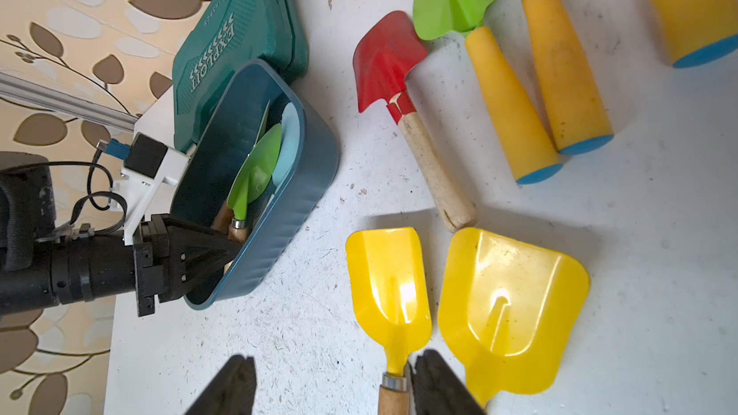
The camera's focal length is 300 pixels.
Input: Looking at this frame, how far are the fingertips from the wooden handle at (455, 206)? [centimeters] Use a full sentence.
Output: The gap from the gripper tips to the wooden handle at (455, 206) is around 14.4cm.
